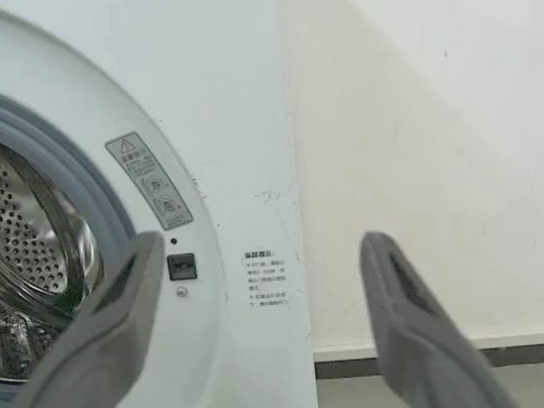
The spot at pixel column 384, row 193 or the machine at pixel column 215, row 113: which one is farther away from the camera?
The spot at pixel column 384, row 193
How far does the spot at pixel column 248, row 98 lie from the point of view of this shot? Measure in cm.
34.4 cm
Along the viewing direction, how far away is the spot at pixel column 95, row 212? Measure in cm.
38.2 cm
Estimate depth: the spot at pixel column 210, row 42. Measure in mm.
336 mm
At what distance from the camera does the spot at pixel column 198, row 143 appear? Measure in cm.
35.3 cm
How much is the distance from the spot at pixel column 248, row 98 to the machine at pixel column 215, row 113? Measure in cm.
2.6 cm
